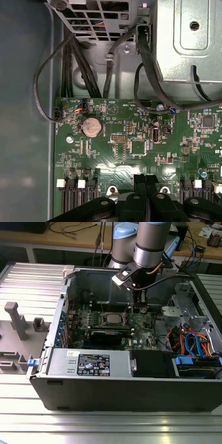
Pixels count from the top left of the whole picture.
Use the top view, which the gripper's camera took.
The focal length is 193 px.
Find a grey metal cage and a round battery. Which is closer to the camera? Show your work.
Grey metal cage: at (192, 37), depth ~ 12.2 cm
Round battery: at (91, 126), depth ~ 19.7 cm
Comparison: 12.2 < 19.7
Closer to the camera: grey metal cage
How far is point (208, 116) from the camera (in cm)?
20.5
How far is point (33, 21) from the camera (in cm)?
15.7
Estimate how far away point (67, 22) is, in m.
0.162
